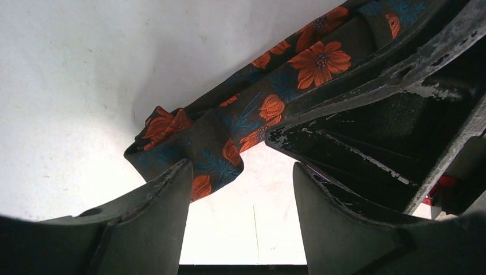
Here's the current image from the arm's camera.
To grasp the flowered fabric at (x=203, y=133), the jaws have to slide left.
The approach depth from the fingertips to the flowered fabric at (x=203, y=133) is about 1.4cm.
